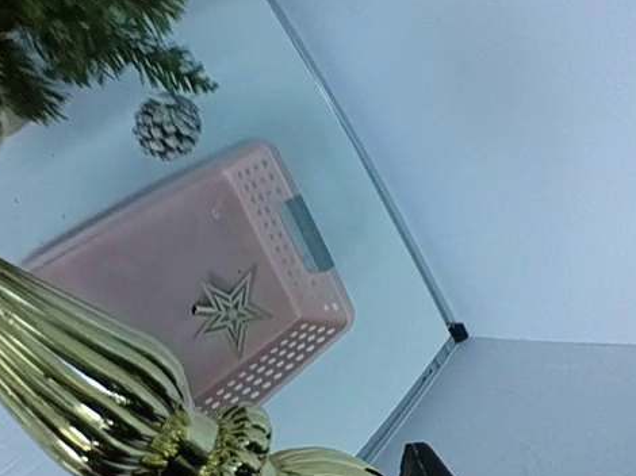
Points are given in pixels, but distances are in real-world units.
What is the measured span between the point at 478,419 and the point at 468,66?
0.440 m

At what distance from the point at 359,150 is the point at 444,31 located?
0.698 ft

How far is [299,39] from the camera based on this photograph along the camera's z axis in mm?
584

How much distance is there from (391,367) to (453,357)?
138 mm

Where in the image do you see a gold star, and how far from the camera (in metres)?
(229, 310), 0.481 metres

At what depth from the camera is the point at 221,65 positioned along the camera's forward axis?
501 millimetres

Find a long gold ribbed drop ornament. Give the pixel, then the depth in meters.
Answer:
(60, 356), 0.061 meters

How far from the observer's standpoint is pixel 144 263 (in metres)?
0.429

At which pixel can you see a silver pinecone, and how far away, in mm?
(167,125), 456 mm

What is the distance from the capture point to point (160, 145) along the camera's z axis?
45.1 cm

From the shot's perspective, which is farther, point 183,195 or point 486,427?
point 486,427

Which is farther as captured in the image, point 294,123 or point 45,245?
point 294,123

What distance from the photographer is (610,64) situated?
36.3 cm

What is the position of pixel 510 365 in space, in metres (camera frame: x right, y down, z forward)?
(0.279, 0.183, 0.617)

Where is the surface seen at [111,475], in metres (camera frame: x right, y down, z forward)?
(-0.032, 0.037, 0.061)

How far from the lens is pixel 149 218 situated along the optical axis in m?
0.437

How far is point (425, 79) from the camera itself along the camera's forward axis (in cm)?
51.2

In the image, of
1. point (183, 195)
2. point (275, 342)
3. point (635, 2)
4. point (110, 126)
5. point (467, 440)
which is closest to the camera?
point (635, 2)

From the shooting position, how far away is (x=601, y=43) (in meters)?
0.358

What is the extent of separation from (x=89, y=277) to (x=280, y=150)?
0.262 metres
